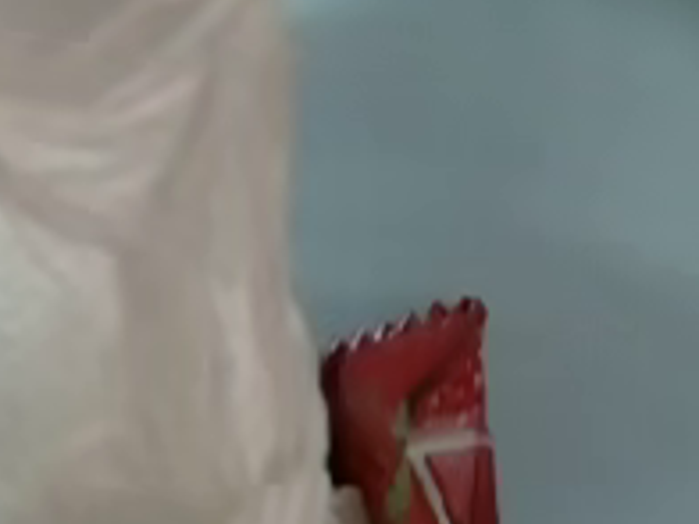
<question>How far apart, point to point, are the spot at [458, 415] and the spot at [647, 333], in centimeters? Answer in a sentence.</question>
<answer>The direct distance between the spot at [458, 415] and the spot at [647, 333] works out to 2.1 centimeters.</answer>
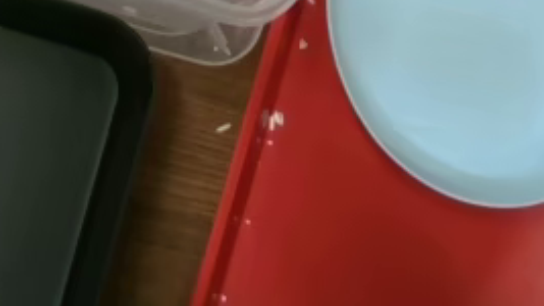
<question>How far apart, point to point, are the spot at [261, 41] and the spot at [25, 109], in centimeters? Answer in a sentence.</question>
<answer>The direct distance between the spot at [261, 41] and the spot at [25, 109] works out to 10.4 centimeters.</answer>
